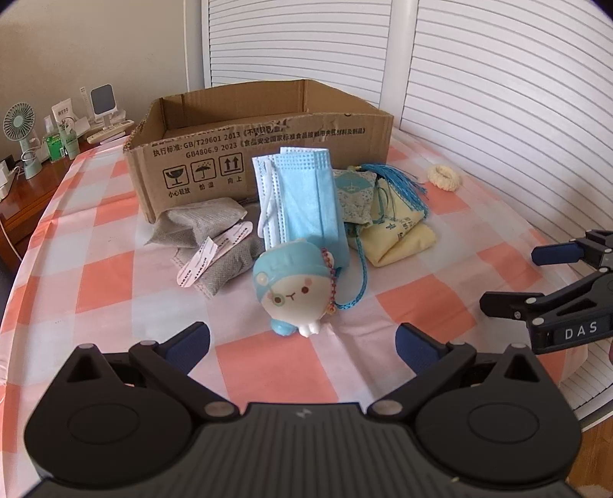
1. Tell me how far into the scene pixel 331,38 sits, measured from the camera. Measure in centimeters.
49.6 cm
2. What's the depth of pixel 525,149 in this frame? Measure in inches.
13.2 in
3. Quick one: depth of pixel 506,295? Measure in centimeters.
15.6 cm
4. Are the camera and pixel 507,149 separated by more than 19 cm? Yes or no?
yes
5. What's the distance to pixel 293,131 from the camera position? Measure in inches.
9.1 in
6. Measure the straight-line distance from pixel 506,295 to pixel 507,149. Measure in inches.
13.9 in
